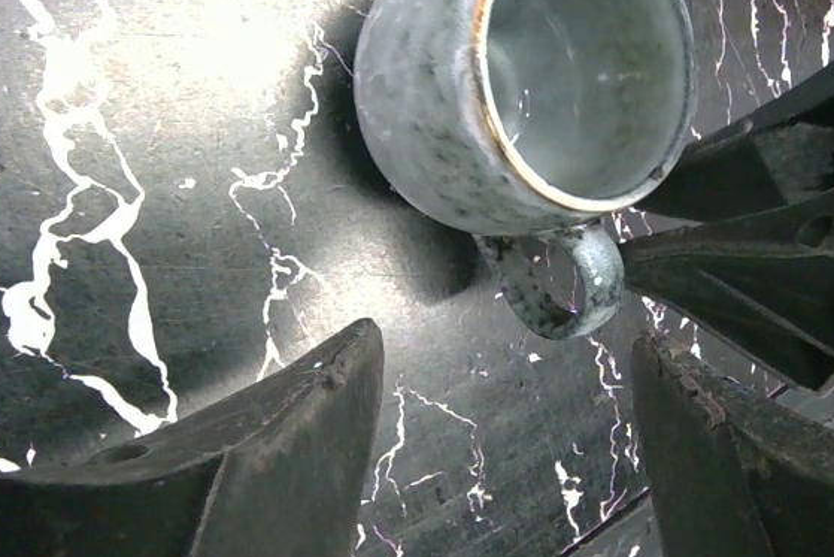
**Question:** If the arm reached for the image centre instead of the handle at (x=585, y=241), which way would it need to shift to reach the handle at (x=585, y=241), right or left? Format: JSON
**Answer:** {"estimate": "right"}

**Question:** A puck slides from the handle at (x=585, y=241) horizontally toward the right border of the image. Will it go over the image's central vertical line? Format: JSON
**Answer:** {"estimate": "no"}

